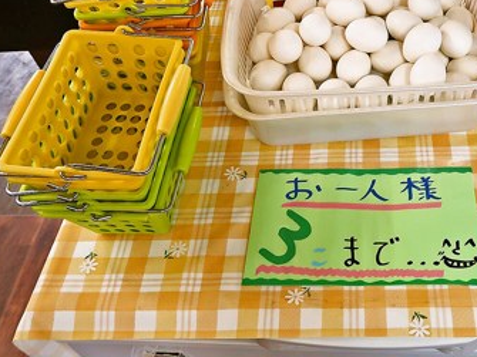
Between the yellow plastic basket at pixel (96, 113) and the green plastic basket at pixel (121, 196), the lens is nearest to the green plastic basket.
